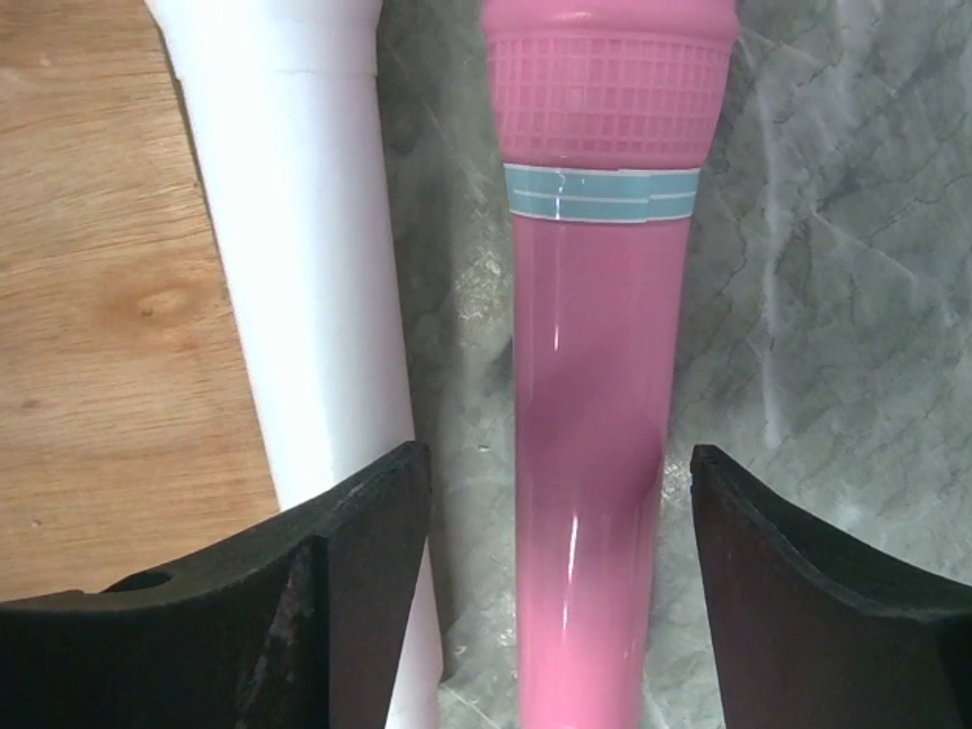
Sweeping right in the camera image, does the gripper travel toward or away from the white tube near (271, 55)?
Away from
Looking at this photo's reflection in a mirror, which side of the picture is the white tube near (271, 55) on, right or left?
Right
